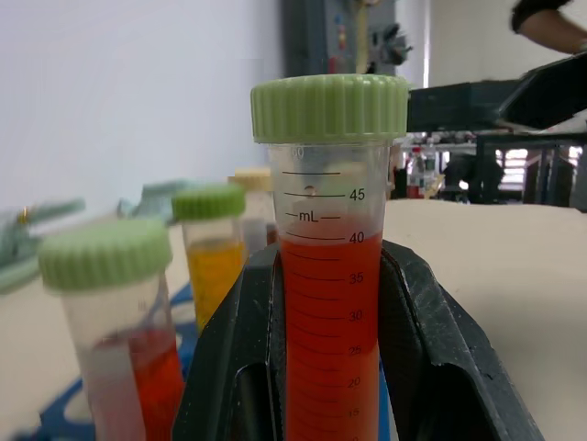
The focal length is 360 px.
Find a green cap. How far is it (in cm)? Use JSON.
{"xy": [351, 107], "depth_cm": 6.6}
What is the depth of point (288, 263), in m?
0.084
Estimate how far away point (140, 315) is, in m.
0.102
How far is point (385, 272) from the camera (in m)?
0.081
